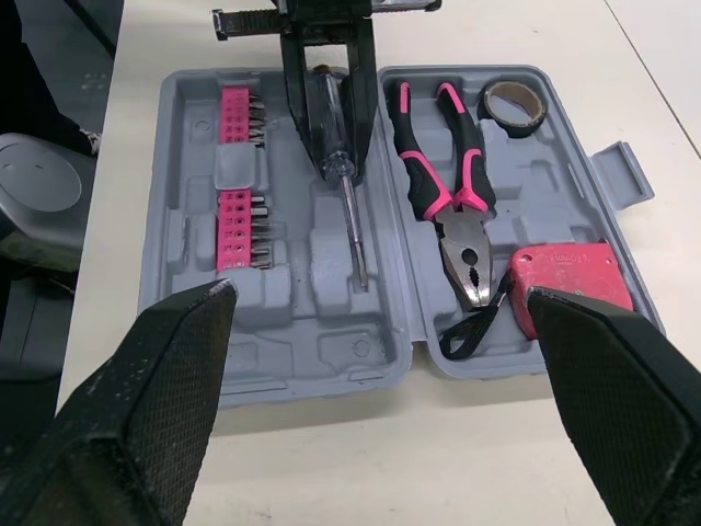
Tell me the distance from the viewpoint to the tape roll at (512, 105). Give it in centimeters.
27.6 cm

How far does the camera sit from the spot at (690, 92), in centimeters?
31.5 cm

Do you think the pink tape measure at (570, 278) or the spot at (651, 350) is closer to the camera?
the spot at (651, 350)

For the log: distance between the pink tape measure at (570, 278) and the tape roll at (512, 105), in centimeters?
12.9 cm

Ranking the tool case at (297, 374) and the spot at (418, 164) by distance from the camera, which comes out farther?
the spot at (418, 164)

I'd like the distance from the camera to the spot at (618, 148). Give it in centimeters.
23.3 cm

